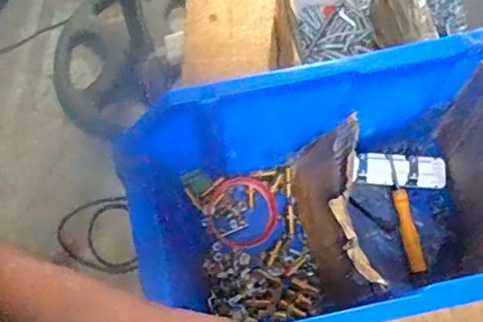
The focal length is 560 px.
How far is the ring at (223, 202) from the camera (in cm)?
54.4
